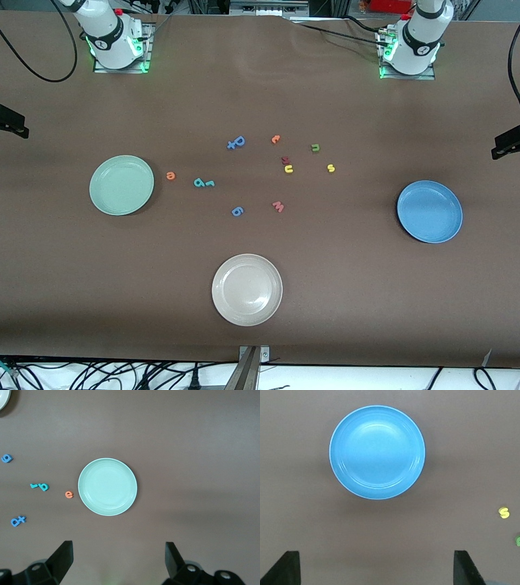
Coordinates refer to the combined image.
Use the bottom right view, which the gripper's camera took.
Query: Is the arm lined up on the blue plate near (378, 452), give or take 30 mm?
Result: no
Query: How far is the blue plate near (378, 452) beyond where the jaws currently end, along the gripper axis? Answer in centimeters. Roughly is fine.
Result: 40
